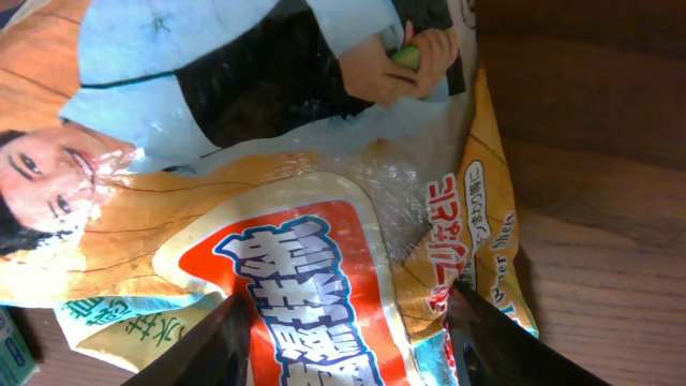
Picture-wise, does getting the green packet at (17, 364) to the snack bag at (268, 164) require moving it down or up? up
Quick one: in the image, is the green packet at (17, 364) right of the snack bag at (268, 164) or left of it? left
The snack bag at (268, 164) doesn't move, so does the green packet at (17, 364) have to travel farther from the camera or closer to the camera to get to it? closer
